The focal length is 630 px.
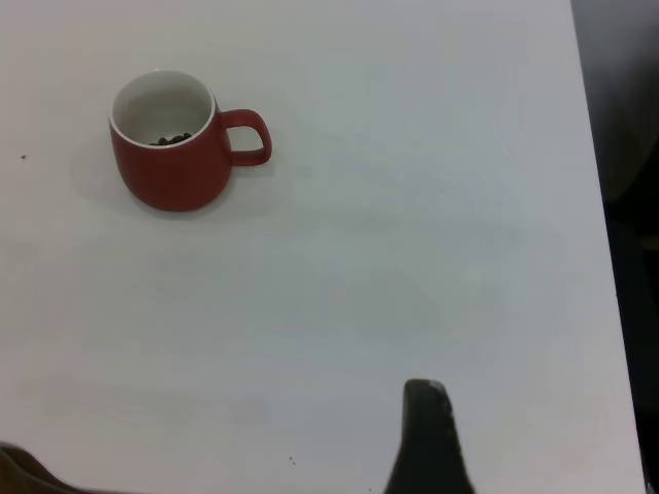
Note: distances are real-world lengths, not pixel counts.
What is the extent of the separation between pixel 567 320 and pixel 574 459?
0.107 m

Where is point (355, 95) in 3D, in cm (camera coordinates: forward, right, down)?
(60.0, 2.5, -14.5)

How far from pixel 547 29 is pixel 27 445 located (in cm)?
60.4

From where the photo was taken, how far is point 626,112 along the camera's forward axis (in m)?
0.785

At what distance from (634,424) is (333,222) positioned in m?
0.276

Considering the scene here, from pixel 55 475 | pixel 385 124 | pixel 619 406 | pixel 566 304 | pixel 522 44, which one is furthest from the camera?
pixel 522 44

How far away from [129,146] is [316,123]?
18.5 centimetres

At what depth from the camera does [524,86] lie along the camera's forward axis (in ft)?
2.020

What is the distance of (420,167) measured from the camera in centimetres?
56.5

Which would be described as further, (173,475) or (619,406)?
(619,406)

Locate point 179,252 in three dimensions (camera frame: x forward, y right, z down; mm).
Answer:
(514, -123, 4)

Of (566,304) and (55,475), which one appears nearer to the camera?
(55,475)

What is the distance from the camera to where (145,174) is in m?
0.485

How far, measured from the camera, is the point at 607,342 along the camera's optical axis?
0.494 meters

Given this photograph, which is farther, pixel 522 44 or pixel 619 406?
pixel 522 44

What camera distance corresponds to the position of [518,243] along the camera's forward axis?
1.746 ft

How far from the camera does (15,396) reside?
453mm

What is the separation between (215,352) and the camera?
18.72 inches

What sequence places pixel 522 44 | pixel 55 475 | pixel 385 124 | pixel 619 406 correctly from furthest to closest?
pixel 522 44 → pixel 385 124 → pixel 619 406 → pixel 55 475

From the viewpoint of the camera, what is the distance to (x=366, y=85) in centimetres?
60.7

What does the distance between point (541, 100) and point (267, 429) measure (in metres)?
0.399

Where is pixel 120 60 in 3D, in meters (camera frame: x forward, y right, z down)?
(0.607, -0.201, -0.180)
